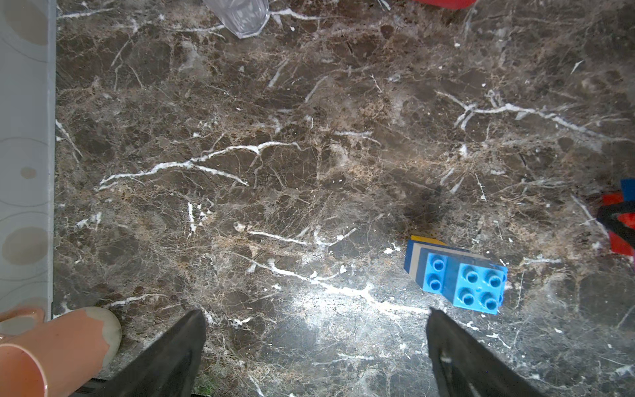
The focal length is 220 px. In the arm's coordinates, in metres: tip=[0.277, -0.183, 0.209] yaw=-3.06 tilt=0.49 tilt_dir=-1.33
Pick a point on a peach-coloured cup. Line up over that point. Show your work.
Peach-coloured cup: pixel (51, 357)
Going straight down, the gripper lands at: (327, 242)
Gap right in the image ≈ -0.309 m
Gap up in the image ≈ -0.113 m
Image right, in the arm's axes = (cos(yaw), sin(yaw)) = (cos(-3.06), sin(-3.06)) = (-0.997, -0.082)
Image up, in the arm's axes = (-sin(yaw), cos(yaw)) = (0.082, -0.997)
Move = gap right × image right + gap up × image up = -0.309 × (-0.997, -0.082) + (-0.113) × (0.082, -0.997) = (0.299, 0.138) m
Target = tip + move = (0.277, -0.183) + (0.299, 0.138) = (0.576, -0.045) m
Length of the move = √(0.299² + 0.138²) = 0.329 m
Lined up before moving (within 0.02 m)? 0.329 ≥ 0.02, so no
